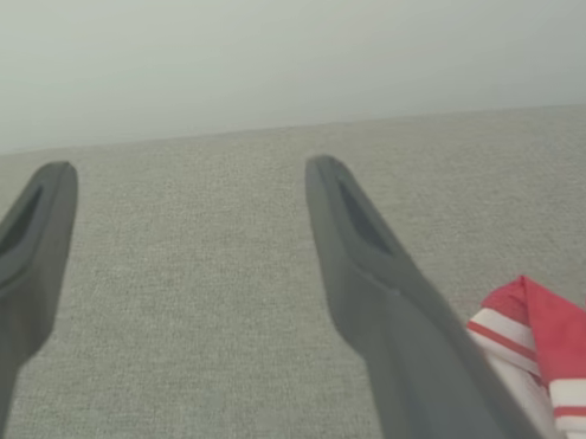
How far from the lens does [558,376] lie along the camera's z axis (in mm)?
233

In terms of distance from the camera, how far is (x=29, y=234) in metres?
0.083

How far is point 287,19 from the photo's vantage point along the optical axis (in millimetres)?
629

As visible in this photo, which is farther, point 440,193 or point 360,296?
point 440,193

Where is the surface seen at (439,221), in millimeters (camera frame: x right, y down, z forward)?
(87, 0, 362)

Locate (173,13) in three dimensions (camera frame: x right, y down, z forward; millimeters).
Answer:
(-132, -231, 617)

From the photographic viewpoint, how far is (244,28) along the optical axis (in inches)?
24.89

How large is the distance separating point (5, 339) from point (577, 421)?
20.7 cm

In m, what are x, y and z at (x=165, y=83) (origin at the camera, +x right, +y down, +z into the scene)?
(-0.151, -0.162, 0.665)

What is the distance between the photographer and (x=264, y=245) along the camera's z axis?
35.1 centimetres

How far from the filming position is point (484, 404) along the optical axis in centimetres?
6.6

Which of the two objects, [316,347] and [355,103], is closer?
[316,347]

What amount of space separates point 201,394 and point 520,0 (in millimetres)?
562

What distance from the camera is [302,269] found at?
0.333 meters

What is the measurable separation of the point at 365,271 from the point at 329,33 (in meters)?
0.600

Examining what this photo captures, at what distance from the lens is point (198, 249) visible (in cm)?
35.3

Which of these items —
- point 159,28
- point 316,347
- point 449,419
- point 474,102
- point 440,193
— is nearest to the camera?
point 449,419

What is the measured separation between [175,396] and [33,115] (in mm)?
538

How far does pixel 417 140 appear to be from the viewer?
45.9cm

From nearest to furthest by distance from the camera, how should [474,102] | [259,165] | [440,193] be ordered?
[440,193], [259,165], [474,102]

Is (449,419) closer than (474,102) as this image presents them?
Yes

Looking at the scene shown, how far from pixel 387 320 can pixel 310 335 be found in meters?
0.219

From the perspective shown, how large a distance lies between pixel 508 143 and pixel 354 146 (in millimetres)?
111
